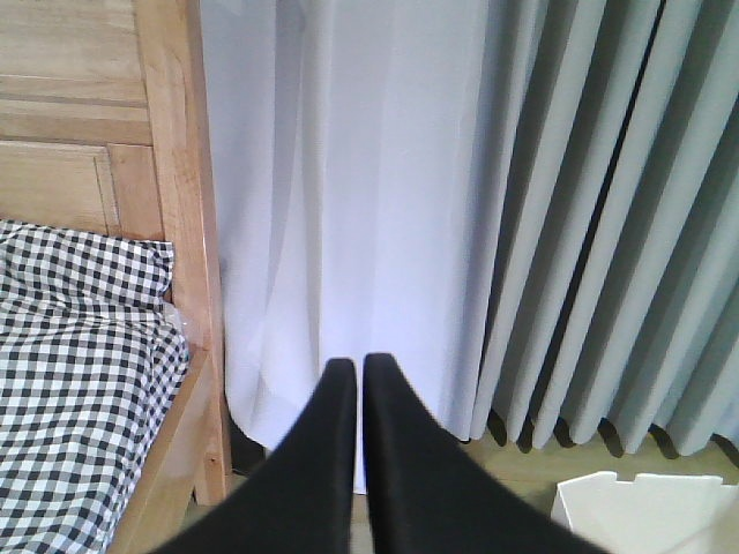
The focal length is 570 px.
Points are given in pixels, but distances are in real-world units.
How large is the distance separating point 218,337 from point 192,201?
264 millimetres

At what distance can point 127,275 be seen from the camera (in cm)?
83.4

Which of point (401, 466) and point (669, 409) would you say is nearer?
point (401, 466)

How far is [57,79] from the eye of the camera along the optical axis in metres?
0.749

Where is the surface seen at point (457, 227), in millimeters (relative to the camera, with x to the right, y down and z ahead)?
(161, -42, 932)

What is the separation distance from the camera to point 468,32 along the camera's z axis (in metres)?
0.811

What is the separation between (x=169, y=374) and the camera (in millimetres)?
801

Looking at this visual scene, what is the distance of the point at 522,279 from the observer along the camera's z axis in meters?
1.096

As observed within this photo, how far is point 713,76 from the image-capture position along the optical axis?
905mm

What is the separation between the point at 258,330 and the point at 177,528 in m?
0.325

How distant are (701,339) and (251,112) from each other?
3.337 feet

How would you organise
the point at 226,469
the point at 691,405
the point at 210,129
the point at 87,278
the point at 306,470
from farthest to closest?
the point at 691,405 > the point at 226,469 > the point at 210,129 > the point at 87,278 > the point at 306,470

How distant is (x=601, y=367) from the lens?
1201 mm

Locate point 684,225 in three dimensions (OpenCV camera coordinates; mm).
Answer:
(627, -55, 1115)

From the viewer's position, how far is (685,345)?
1.158 meters

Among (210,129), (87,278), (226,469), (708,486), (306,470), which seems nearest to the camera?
(306,470)

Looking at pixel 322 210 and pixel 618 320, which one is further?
pixel 618 320

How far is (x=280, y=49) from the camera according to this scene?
86.4cm

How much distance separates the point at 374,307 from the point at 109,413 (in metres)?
0.468

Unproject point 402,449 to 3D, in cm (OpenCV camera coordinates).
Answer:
(0.6, 2.8, 8.2)

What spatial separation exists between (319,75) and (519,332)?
2.304 feet

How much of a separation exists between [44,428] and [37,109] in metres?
0.418

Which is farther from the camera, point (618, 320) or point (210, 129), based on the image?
point (618, 320)
